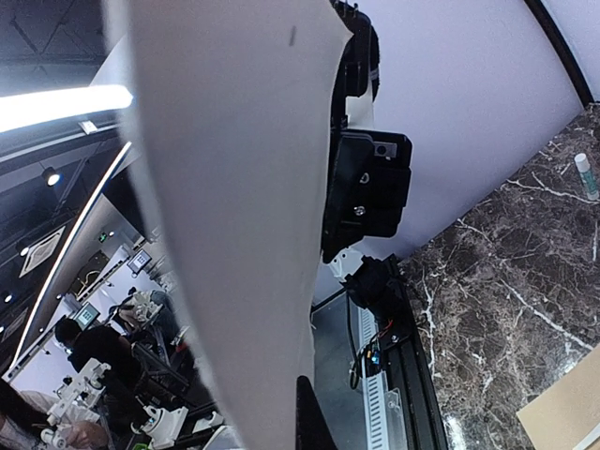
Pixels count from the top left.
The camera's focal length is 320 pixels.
Which is farther out, the spot at [458, 183] or the spot at [154, 325]? the spot at [154, 325]
Along the viewing direction, how far away is the spot at [59, 38]? No need to be exact. ~218 cm
How far into the scene is the spot at [509, 299], counting from the camera? No need to be exact. ~43 cm
How far does the camera sit from the spot at [451, 303]? No need to be exact. ~53 cm
Compare the depth of the spot at [145, 280] and the spot at [351, 29]; which is closer to the camera? the spot at [351, 29]
